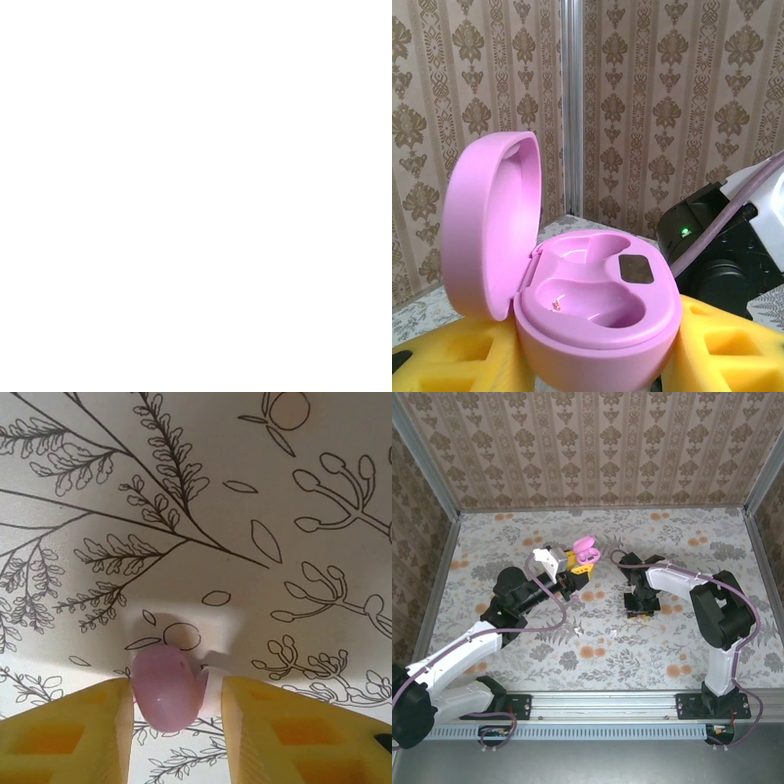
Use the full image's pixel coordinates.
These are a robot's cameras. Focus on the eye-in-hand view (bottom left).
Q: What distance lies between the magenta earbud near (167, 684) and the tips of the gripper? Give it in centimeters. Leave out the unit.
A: 0.7
